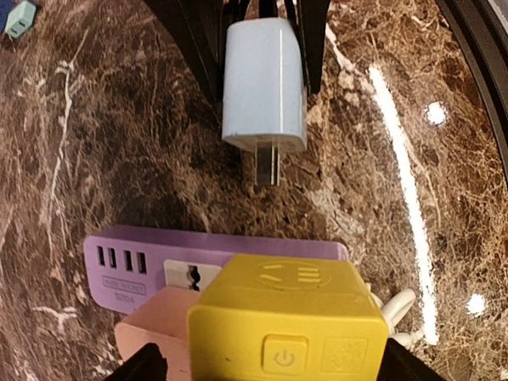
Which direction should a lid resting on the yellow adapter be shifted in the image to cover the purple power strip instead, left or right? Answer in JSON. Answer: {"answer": "left"}
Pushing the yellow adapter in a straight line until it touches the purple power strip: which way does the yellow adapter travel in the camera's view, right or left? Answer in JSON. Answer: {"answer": "left"}
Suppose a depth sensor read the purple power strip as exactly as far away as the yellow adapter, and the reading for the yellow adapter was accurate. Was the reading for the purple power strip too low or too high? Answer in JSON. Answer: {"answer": "too low"}
